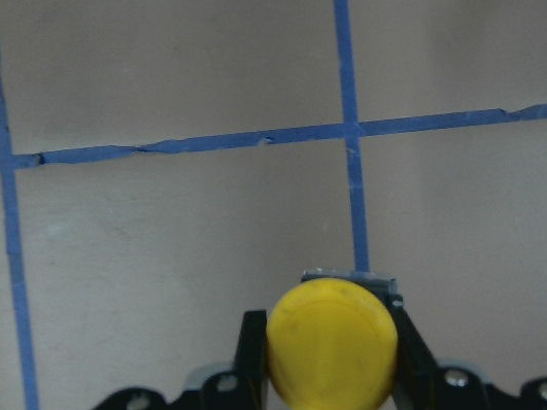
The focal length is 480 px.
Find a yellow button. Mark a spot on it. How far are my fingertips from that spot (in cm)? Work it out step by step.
Where the fingertips would meet: pixel (325, 341), depth ~ 16.0 cm
Yellow button: pixel (332, 334), depth ~ 13.4 cm
Ahead = object depth - fingertip depth = 13.4 - 16.0 = -2.6 cm
Right of the fingertips ~ 0.0 cm
Down from the fingertips ~ -1.1 cm
Distance = sqrt(ahead**2 + right**2 + down**2) = sqrt((-2.6)**2 + 0.0**2 + (-1.1)**2) = 2.8 cm
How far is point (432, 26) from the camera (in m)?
0.33
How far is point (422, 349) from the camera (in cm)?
12.9
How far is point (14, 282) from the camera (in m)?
0.33
